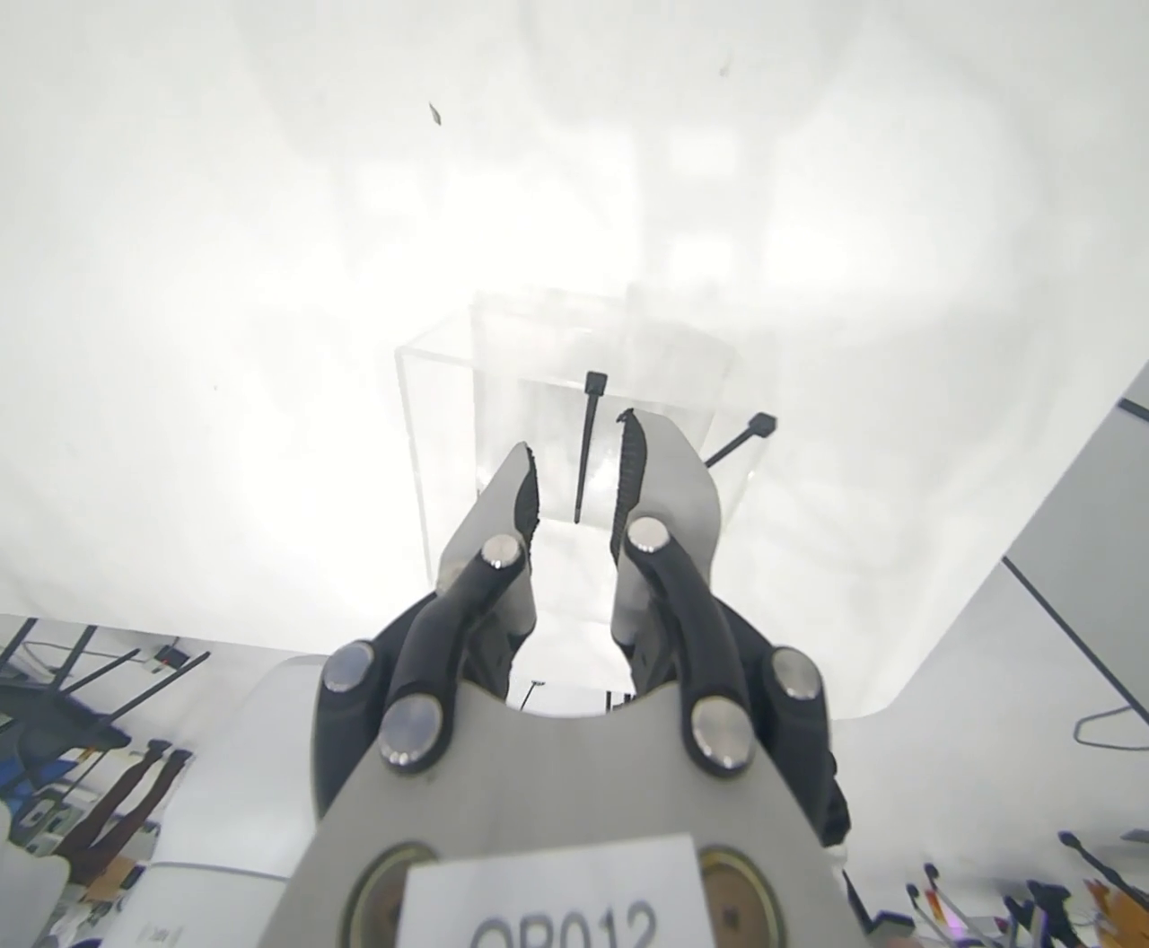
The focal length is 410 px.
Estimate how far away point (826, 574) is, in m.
0.173
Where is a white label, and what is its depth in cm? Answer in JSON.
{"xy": [635, 893], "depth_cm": 4.4}
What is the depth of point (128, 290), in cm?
14.4
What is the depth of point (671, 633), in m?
0.071
